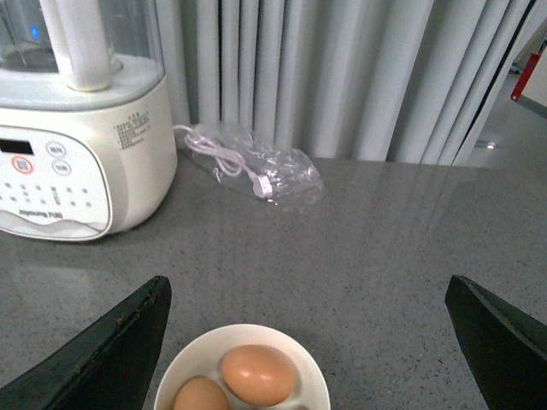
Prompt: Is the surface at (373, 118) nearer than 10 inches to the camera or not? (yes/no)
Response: No.

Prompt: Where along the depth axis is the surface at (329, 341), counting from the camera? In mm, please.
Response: Its depth is about 320 millimeters.

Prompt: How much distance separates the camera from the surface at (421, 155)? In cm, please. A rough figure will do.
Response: About 65 centimeters.

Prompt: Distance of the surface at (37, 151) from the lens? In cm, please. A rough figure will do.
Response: 31 centimeters from the camera.

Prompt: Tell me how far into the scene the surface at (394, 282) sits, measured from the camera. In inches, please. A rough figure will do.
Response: It's roughly 15 inches from the lens.

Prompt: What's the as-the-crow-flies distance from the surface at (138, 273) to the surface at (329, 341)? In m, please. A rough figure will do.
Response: Roughly 0.21 meters in a straight line.

